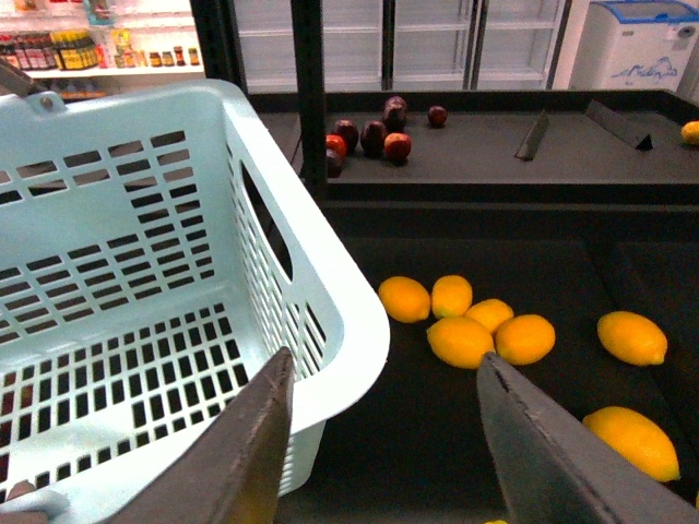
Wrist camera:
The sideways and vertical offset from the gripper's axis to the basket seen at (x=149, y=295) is 7.6 in left and 6.0 in down.
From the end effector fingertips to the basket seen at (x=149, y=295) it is 14.0 in.
